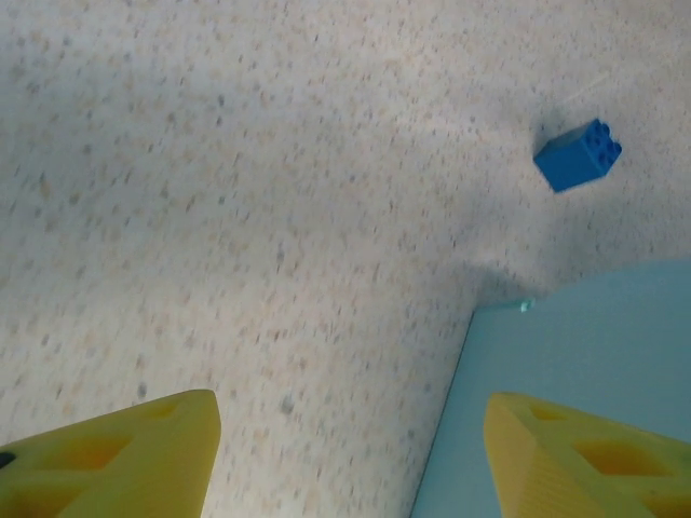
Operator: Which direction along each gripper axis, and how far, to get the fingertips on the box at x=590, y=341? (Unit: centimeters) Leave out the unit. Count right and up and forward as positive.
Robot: 10.0, -3.8, 7.4
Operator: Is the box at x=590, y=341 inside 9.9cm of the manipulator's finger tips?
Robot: No.
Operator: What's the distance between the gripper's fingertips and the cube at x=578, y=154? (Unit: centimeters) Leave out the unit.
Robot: 26.7
